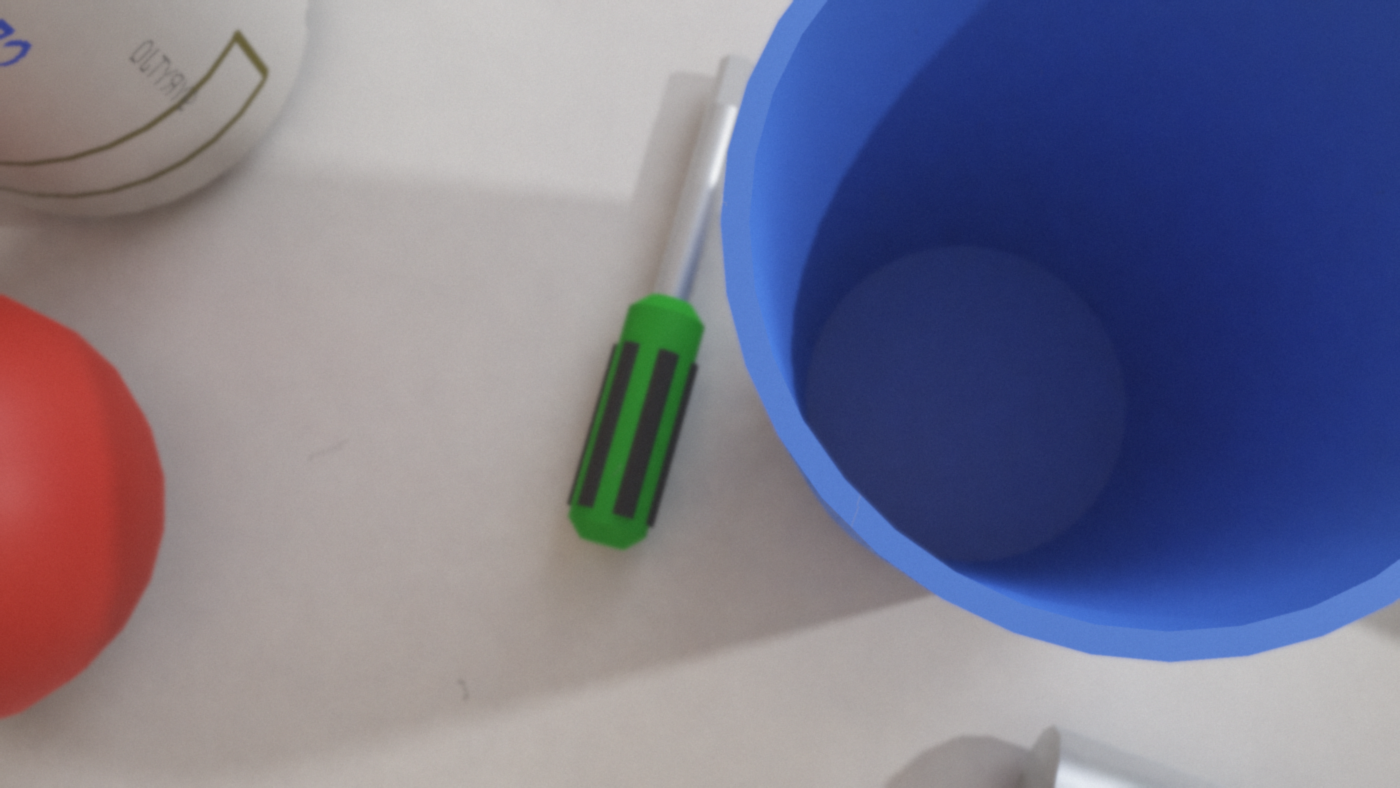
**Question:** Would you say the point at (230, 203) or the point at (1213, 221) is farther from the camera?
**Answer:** point at (230, 203)

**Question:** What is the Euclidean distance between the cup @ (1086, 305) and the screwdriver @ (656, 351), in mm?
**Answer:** 78

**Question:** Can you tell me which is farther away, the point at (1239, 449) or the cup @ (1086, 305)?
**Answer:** cup @ (1086, 305)

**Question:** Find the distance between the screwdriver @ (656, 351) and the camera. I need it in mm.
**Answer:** 247

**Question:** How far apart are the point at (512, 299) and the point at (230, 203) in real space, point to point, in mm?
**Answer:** 55

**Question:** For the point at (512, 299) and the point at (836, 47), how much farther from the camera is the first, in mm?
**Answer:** 96

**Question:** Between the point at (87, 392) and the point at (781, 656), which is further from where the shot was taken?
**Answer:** point at (781, 656)

